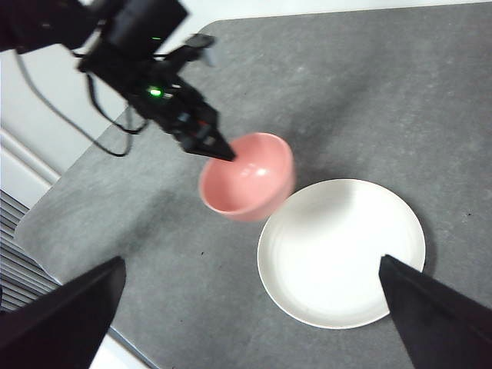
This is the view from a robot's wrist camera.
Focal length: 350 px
A person stands in front of the camera, facing it. Which of their hands, left or right, is farther from the white plate @ column 342, row 254?
[A] right
[B] left
Answer:
[A]
If the left and right halves of the photo were swapped, would the part of the white plate @ column 342, row 254 end up in the left half?
[A] yes
[B] no
Answer:
[A]
